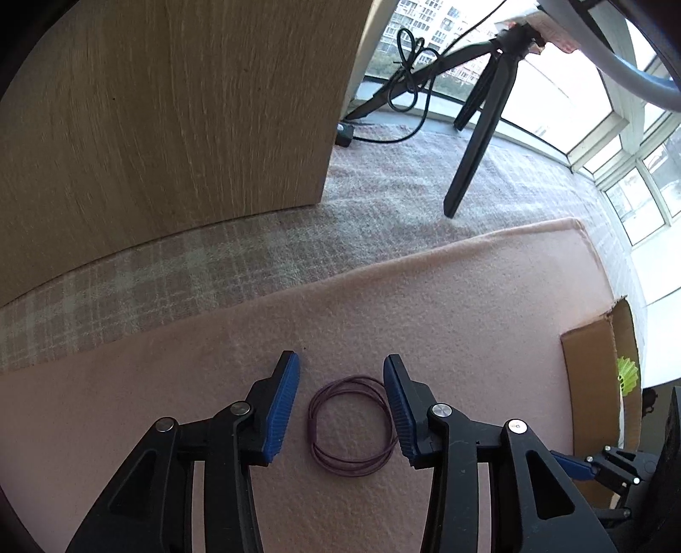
[INFO] nearest to cam (point 297,105|point 265,276): Point 297,105
[INFO] point 524,451 camera distance: 53 mm
[INFO] d(point 169,411, point 349,429): 93 mm
[INFO] depth order point 310,171 vs point 404,245 - farther: Point 404,245
[INFO] point 524,451 to point 297,105 dist: 166 mm
